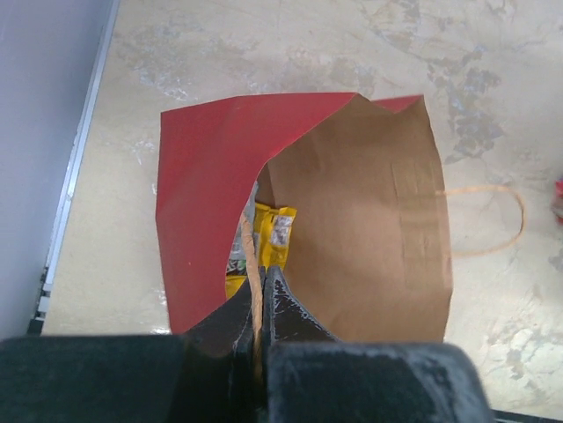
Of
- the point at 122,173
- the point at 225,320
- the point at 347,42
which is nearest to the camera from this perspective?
the point at 225,320

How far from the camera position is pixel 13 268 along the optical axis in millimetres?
434

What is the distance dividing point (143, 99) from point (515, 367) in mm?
701

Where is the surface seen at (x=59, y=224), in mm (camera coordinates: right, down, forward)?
(-320, 14, 479)

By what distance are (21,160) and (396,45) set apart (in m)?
0.546

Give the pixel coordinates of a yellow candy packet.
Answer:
[274,230]

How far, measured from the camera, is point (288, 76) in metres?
0.513

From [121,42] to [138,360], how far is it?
572 mm

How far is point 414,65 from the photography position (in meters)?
0.536

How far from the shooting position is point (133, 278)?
0.479 meters

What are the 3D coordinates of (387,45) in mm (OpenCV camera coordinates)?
(159, -265, 532)

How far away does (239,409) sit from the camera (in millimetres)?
59

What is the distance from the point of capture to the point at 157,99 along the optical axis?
491 mm

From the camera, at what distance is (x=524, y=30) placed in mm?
559

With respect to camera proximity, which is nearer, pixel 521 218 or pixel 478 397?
pixel 478 397

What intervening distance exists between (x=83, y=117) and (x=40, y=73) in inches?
3.18

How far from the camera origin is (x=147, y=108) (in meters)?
0.489

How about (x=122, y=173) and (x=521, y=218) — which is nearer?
(x=122, y=173)
